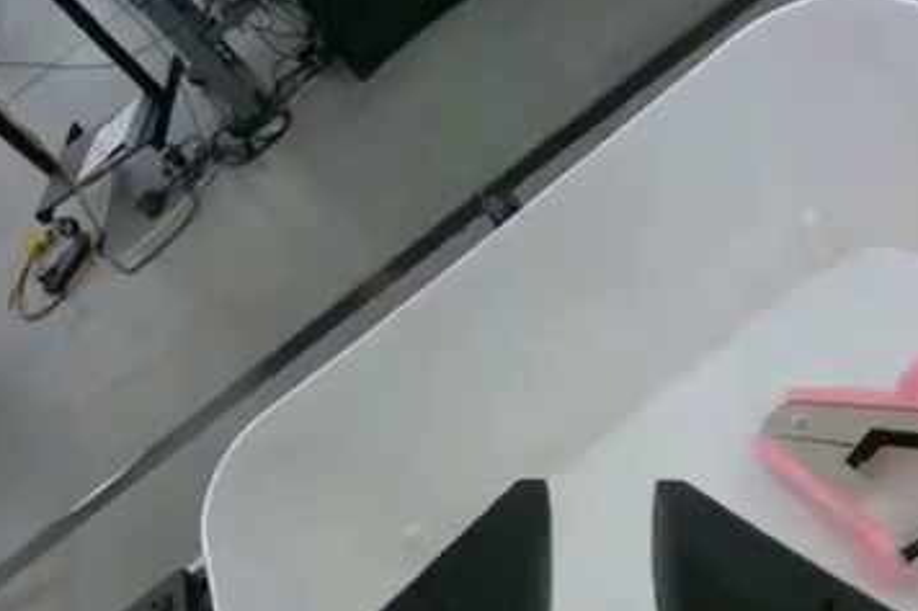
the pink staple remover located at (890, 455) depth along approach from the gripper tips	7 centimeters
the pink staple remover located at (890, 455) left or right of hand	right
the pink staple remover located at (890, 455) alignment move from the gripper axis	right 7 centimeters / down 3 centimeters
